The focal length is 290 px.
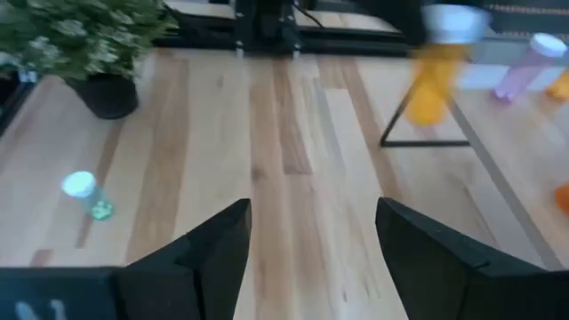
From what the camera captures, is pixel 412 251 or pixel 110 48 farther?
pixel 110 48

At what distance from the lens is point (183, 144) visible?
0.398 m

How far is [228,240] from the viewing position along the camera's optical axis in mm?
76

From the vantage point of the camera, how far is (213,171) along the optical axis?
0.377m

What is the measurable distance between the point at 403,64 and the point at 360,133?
0.796ft

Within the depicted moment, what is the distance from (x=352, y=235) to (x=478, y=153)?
160 mm

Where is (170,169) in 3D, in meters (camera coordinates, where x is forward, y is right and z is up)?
(0.371, -0.152, -0.009)

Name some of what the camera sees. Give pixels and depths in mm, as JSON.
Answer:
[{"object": "potted plant", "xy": [84, 36], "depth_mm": 283}]

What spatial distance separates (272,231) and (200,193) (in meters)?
0.101

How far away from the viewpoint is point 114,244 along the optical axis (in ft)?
0.999

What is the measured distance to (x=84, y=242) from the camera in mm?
303

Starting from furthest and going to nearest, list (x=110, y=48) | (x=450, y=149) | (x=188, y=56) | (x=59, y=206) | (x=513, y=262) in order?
(x=188, y=56) > (x=450, y=149) > (x=59, y=206) > (x=110, y=48) > (x=513, y=262)

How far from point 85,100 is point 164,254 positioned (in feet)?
1.327

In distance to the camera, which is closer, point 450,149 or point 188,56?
point 450,149

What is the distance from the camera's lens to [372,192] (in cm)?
38.6

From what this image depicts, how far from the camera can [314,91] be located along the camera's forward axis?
1.648ft

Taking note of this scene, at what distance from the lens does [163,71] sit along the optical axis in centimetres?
48.7

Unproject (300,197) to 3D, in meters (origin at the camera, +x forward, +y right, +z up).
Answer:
(0.368, 0.015, -0.045)
